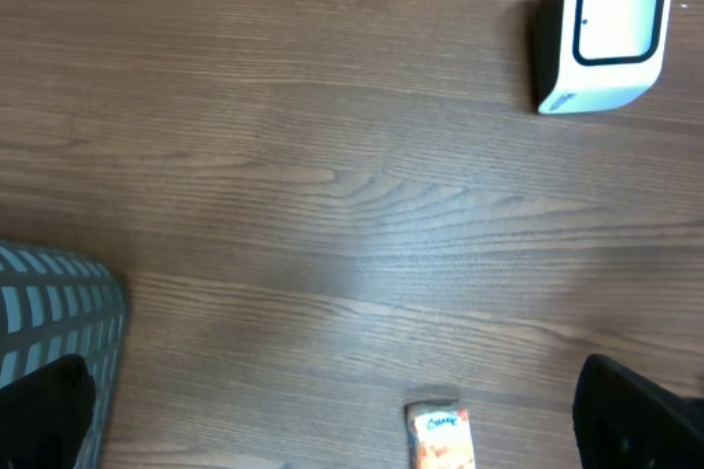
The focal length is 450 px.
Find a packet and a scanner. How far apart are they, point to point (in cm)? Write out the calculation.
Packet: pixel (442, 436), depth ≈ 39.6 cm
Scanner: pixel (605, 39), depth ≈ 37.7 cm
Difference across the image ≈ 37.3 cm
Depth difference = 39.6 - 37.7 = 1.9 cm
Straight-line distance = √(difference across the image² + depth difference²) = √(37.3² + 1.9²) = 37.3 cm
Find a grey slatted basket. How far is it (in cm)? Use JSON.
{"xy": [21, 325], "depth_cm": 24.2}
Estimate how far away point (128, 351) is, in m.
0.438
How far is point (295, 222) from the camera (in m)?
0.443
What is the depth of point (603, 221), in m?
0.435
